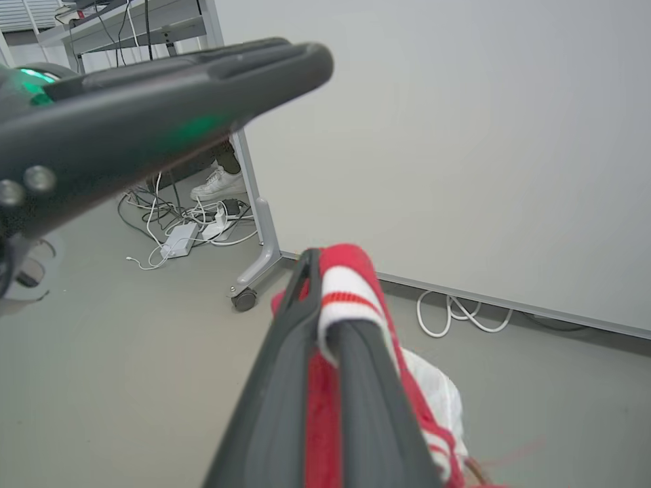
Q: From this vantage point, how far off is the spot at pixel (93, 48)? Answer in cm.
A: Its depth is about 127.6 cm.
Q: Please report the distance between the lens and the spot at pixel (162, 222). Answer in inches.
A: About 56.9 in from the camera.
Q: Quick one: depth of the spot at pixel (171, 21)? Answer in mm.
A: The depth is 994 mm.
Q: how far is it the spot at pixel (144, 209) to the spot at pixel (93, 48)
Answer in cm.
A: Best guess: 69.6 cm.
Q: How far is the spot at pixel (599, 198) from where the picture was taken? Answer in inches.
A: 20.0 in, roughly.
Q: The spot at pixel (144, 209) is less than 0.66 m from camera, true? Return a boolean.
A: False
